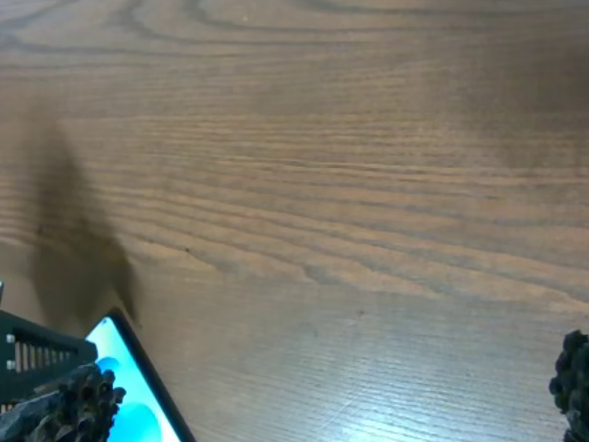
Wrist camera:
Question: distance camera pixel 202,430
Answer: 35.7 cm

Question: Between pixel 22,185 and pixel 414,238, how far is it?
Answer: 42.7 cm

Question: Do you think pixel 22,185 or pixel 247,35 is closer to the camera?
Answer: pixel 247,35

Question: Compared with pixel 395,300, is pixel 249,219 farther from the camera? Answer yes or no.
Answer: yes

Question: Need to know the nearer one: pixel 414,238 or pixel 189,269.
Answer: pixel 414,238

